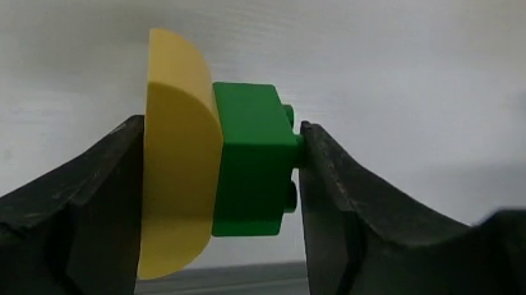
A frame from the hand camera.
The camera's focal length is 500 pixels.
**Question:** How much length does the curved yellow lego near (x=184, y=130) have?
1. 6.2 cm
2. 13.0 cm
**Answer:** 1. 6.2 cm

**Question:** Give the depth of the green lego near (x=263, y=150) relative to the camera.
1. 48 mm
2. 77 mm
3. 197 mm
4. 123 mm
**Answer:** 4. 123 mm

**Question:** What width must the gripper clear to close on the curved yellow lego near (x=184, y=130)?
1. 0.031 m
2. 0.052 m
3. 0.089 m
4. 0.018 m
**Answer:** 4. 0.018 m

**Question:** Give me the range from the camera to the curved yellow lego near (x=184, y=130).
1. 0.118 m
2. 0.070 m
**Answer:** 1. 0.118 m

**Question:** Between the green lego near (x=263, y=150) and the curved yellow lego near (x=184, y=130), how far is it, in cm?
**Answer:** 2.0 cm

